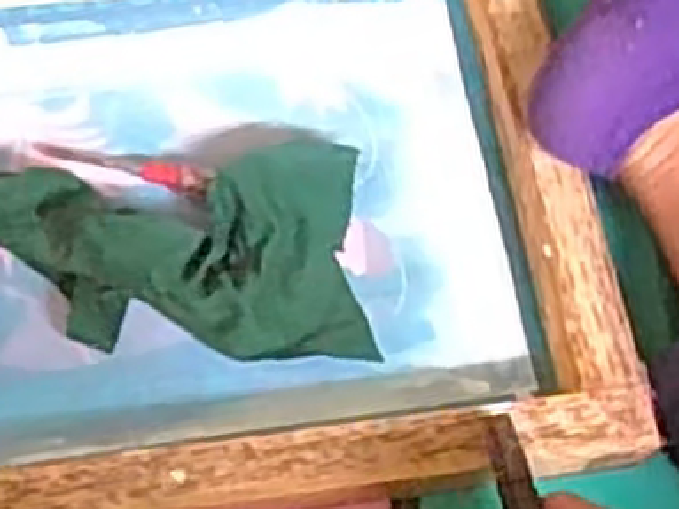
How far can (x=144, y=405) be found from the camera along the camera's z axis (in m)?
0.69

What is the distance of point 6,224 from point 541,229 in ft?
0.96

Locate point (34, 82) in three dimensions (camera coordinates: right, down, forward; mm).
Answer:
(-180, -102, 760)

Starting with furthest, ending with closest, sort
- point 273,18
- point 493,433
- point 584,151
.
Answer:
1. point 273,18
2. point 584,151
3. point 493,433

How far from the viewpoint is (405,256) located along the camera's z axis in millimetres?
741

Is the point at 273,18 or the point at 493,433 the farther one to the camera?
the point at 273,18

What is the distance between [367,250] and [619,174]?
142 millimetres

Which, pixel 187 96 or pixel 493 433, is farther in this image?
pixel 187 96

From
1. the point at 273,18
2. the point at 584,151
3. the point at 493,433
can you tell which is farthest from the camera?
the point at 273,18

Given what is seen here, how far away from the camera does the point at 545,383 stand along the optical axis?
71.4 centimetres

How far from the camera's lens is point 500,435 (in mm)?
635

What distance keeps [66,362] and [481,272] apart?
0.24m

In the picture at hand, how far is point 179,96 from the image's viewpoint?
2.506 feet

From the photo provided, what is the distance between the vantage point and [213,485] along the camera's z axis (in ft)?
2.10

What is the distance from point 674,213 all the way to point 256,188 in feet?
0.72

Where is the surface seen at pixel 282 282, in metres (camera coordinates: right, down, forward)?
(-0.031, 0.016, 0.708)

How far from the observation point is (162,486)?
2.082 ft

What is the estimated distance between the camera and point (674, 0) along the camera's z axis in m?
0.70

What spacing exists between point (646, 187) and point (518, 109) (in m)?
0.09

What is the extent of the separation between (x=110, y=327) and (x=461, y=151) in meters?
0.23

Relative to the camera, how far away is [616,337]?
2.266ft

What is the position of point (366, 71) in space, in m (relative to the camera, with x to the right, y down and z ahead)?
(0.015, -0.107, 0.774)
